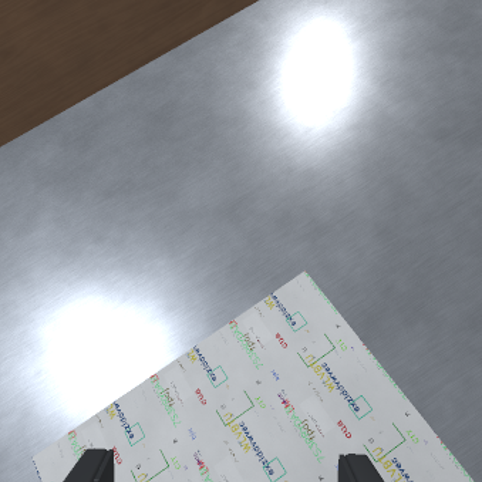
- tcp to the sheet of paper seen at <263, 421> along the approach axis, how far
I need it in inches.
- The sheet of paper seen at <263, 421> is 6.4 in ahead.
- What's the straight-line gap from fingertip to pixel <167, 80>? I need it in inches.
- About 17.6 in from pixel <167, 80>.
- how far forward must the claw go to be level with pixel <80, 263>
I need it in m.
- Close to 0.255 m.
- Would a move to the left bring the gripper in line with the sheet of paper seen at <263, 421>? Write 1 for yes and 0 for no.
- 0
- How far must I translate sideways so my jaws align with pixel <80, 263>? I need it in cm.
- 15.5 cm to the left, more or less.
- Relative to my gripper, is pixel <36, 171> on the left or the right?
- I'd say left.
